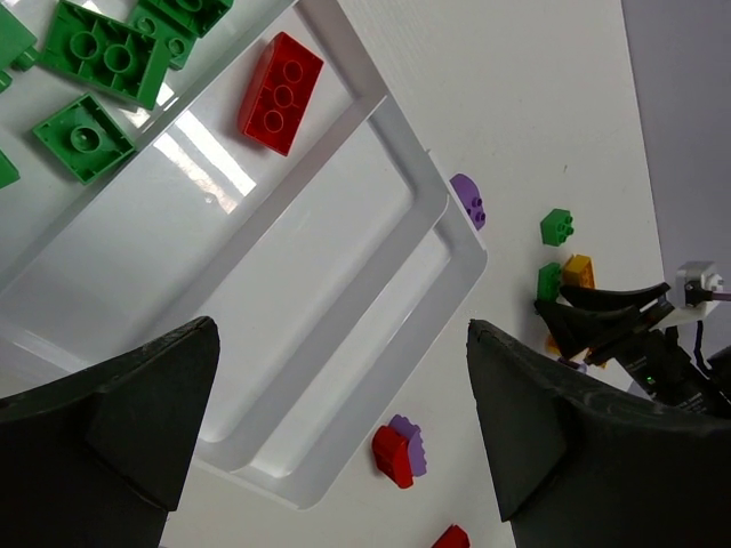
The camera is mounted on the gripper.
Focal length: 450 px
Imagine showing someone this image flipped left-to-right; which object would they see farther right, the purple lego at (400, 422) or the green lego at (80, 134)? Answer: the green lego
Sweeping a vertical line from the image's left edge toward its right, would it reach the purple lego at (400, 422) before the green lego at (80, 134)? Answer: no
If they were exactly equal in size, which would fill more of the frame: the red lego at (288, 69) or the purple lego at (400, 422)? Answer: the red lego
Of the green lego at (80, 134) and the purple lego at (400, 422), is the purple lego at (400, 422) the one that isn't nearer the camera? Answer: yes
